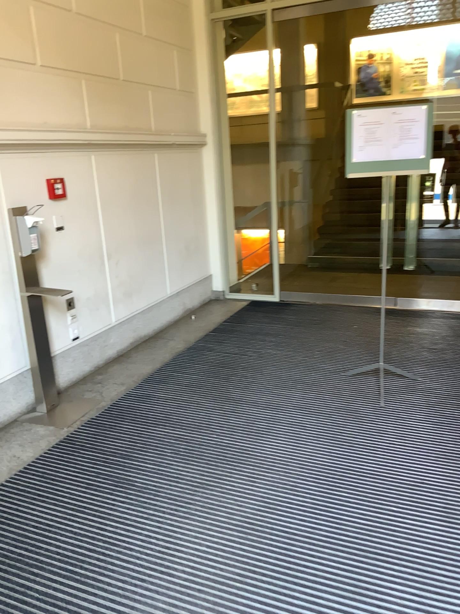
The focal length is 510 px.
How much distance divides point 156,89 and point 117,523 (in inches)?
144

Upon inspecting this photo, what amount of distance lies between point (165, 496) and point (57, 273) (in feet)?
5.99

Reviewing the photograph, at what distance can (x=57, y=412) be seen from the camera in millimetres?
3355

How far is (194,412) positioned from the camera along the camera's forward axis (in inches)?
129

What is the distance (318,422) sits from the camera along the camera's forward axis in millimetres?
3074

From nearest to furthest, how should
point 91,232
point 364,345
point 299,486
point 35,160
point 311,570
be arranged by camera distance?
point 311,570 < point 299,486 < point 35,160 < point 91,232 < point 364,345

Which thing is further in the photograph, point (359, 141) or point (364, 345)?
point (364, 345)

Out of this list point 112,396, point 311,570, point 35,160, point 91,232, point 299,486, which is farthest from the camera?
point 91,232

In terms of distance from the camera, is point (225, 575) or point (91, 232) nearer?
point (225, 575)

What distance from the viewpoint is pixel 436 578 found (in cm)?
192

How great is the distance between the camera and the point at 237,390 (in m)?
3.56

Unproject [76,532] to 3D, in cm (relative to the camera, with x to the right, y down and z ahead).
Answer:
(-67, 102, 225)

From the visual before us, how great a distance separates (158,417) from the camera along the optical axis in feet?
10.6

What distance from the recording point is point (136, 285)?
4.46 meters

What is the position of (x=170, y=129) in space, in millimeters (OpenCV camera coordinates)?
(-551, -1595, 4785)

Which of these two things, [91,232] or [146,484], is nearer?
[146,484]

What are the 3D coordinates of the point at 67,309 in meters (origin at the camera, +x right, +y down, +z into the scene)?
(-1.17, 0.07, 3.69)

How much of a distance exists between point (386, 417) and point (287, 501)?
99cm

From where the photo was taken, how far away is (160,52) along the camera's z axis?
182 inches

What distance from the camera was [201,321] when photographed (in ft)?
16.2

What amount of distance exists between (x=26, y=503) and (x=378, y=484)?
67.0 inches

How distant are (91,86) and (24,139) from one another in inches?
34.0

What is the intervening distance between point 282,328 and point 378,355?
1.40m
